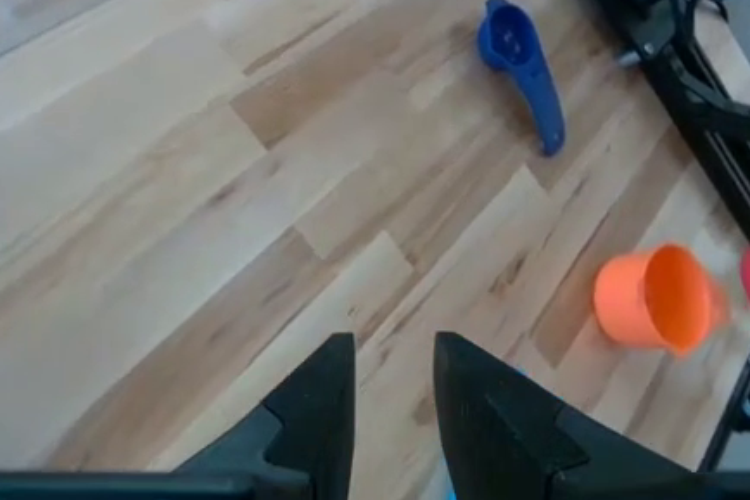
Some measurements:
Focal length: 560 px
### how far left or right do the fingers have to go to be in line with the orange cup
24.9 cm to the right

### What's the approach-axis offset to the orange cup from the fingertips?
Approximately 33.5 cm

